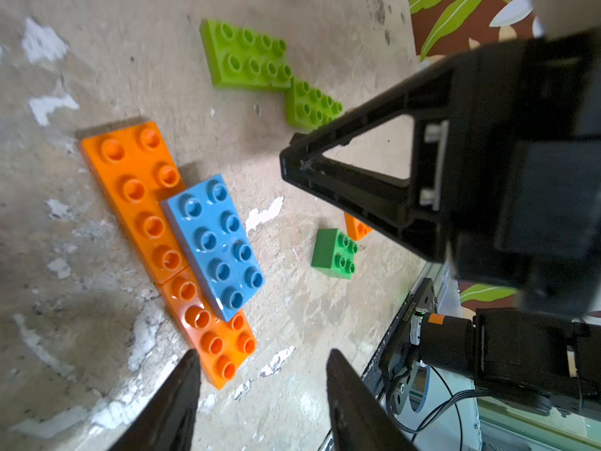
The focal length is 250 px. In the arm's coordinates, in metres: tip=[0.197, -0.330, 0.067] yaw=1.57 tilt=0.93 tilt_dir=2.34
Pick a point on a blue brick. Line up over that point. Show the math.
Blue brick: pixel (214, 245)
Going straight down, the gripper lands at: (204, 337)
Gap right in the image ≈ -0.003 m
Gap up in the image ≈ 0.042 m
Image right, in the arm's axes = (cos(yaw), sin(yaw)) = (cos(1.57), sin(1.57)) = (0.001, 1.000)
Image up, in the arm's axes = (-sin(yaw), cos(yaw)) = (-1.000, 0.001)
Move = gap right × image right + gap up × image up = -0.003 × (0.001, 1.000) + 0.042 × (-1.000, 0.001) = (-0.042, -0.003) m
Target = tip + move = (0.197, -0.330) + (-0.042, -0.003) = (0.155, -0.333) m
Length of the move = √((-0.042)² + (-0.003)²) = 0.042 m
Lined up to begin with (within 0.02 m)? 0.042 ≥ 0.02, so no
